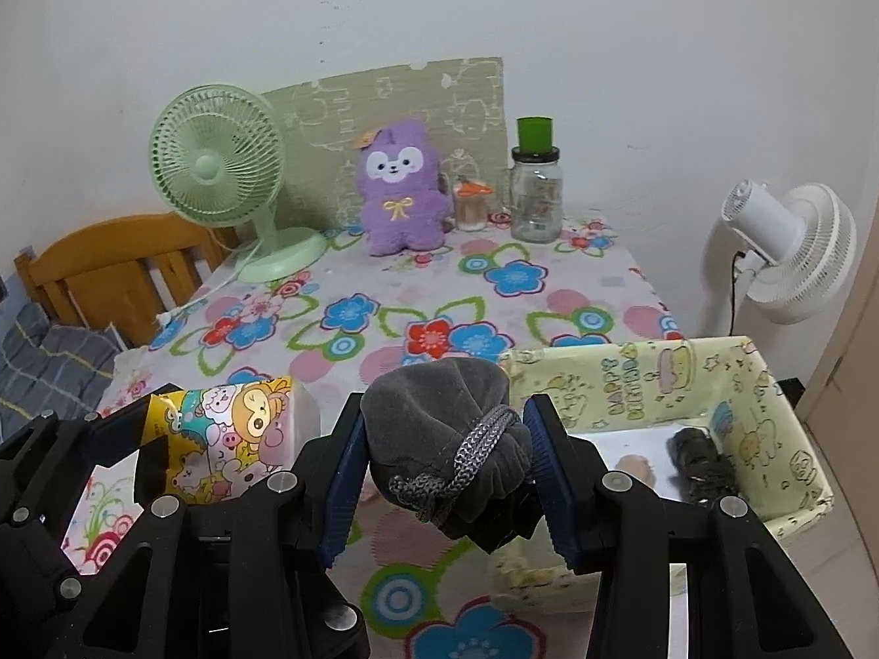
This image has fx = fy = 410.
Operator: With the least rotation, the arm should get the yellow cartoon-print fabric box at (715, 384) off the edge of the image. Should the camera yaw left or right?
Options: right | left
Robot: left
Operator: Suppose the photo fades out column by column, beginning on the right. Is the yellow cartoon-print fabric box at (715, 384) gone before the middle of the picture?
Options: yes | no
Robot: yes
Operator: Suppose a toss meant for the green desk fan hit the purple plush toy instead. Did it go wide to the right or left of the target, as seen by the camera?
Options: right | left
Robot: right
Operator: Does moving the green desk fan to the image centre require increasing its x-coordinate?
Options: yes | no
Robot: yes
